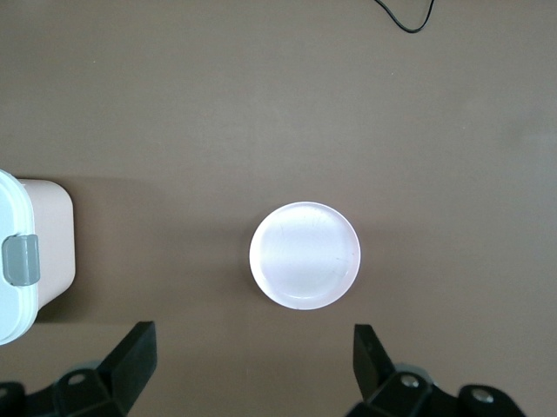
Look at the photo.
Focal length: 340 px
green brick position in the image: Green brick not visible.
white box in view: Yes.
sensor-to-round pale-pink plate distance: 57.7 centimeters.
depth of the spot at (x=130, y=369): 12.3 centimeters.
